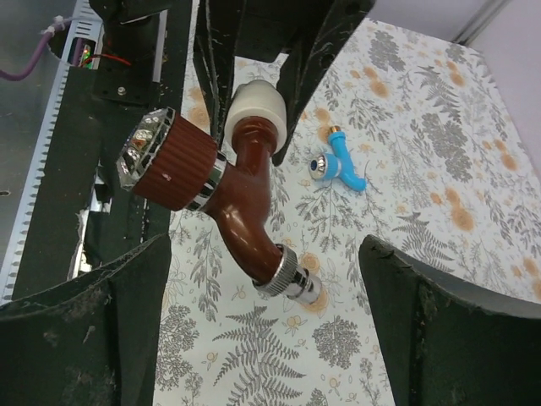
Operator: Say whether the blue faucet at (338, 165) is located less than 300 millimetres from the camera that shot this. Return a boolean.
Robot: False
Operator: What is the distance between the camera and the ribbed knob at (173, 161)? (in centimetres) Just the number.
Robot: 12.5
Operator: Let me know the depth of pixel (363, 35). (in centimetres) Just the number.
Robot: 68.9
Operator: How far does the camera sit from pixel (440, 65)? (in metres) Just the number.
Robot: 0.732
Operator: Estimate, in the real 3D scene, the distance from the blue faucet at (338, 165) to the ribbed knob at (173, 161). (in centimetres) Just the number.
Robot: 37.3
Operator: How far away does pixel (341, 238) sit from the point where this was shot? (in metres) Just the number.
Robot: 0.459
